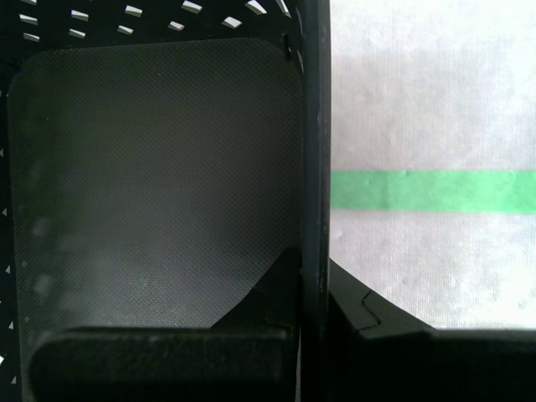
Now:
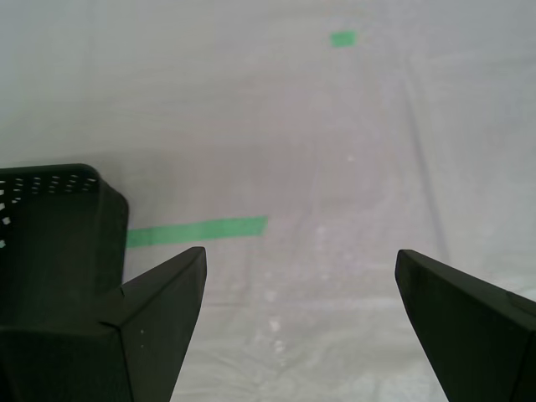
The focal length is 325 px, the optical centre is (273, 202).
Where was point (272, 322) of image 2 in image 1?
out of view
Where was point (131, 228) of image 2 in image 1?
[338, 166]
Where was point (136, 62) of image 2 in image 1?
out of view
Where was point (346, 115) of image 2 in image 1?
out of view
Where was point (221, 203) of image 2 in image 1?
out of view
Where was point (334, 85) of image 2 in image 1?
out of view
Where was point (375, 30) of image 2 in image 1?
out of view
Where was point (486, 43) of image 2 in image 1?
out of view
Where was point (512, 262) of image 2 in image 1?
out of view
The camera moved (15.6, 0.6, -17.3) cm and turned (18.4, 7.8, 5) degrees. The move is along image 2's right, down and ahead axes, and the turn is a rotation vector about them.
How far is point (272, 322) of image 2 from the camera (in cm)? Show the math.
Match in image 1: out of view, so can't triangulate
Depth: about 29.5 cm
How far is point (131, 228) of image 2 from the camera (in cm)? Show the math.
Match in image 1: (338, 166)
Lens distortion: small
Without the rotation = (338, 166) rotated by (-18.4, -7.8, -5) degrees = (294, 268)
Shift in x = 294 - 131 = 163 px
Pixels from centre = 294 - 273 = 21 px
Depth = (focal length * move right - pixels from centre * move ahead) / shift = (325 * 15.6 - 21 * (-17.3)) / 163 = (5070 - (-363.3)) / 163 = 5433.3 / 163 = 33.3 cm
